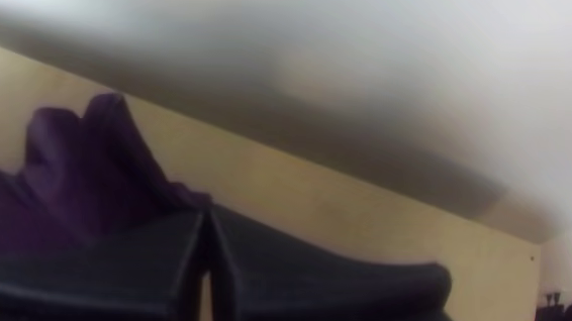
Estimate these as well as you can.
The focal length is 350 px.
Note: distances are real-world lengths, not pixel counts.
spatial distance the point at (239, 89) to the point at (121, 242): 379 millimeters
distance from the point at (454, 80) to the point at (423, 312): 337 millimeters
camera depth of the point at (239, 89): 424 millimeters
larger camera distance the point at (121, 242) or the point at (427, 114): The point at (427, 114)
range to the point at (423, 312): 46 millimeters
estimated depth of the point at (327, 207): 305 millimeters
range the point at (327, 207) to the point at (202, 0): 233 millimeters
